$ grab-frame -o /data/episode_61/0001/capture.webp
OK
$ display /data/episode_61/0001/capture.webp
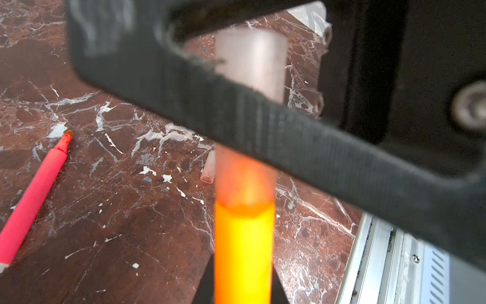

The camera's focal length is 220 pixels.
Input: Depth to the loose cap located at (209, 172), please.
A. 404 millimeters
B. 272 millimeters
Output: B
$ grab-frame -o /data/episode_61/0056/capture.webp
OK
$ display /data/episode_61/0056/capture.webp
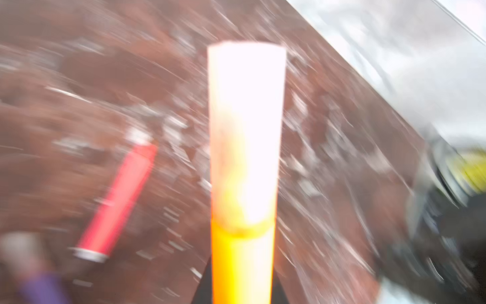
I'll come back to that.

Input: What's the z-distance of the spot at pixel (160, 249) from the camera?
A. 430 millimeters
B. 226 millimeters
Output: B
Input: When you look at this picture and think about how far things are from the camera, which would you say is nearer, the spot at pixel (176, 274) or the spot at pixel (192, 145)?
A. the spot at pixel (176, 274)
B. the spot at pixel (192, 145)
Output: A
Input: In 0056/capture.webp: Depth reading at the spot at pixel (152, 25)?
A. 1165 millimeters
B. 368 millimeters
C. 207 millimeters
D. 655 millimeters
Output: B
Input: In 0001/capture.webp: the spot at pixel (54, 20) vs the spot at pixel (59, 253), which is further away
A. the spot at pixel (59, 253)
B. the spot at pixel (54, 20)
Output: B
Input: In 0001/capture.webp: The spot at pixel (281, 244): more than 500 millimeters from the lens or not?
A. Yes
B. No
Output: B
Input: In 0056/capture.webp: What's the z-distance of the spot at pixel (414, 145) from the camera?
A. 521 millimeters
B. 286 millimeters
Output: A
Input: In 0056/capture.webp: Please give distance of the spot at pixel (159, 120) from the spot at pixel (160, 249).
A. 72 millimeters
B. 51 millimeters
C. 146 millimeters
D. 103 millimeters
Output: C
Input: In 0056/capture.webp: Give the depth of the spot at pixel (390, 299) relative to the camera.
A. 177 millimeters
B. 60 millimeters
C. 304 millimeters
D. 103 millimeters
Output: C
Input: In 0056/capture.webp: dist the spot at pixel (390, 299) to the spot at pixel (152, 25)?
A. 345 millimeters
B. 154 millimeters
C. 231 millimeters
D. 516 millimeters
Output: D
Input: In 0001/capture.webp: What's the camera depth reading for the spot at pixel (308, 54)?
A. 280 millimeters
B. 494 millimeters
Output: B
